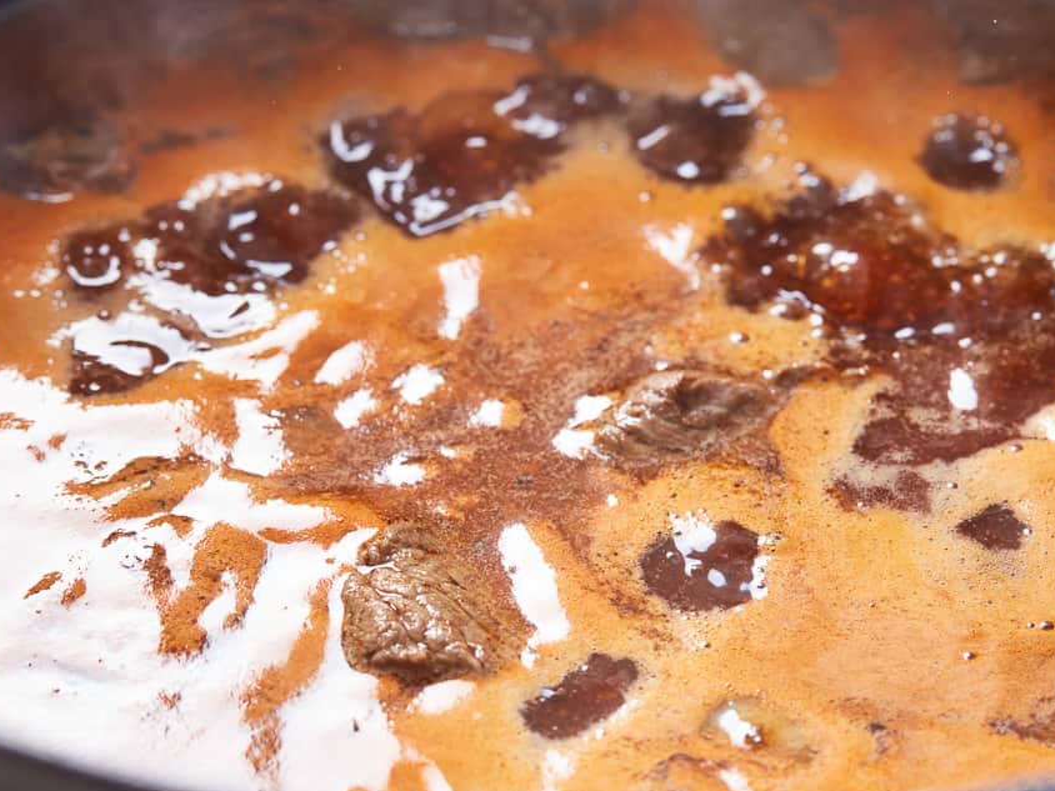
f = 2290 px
Looking through the camera, the seared meat piece at column 683, row 417 is about 43cm away.
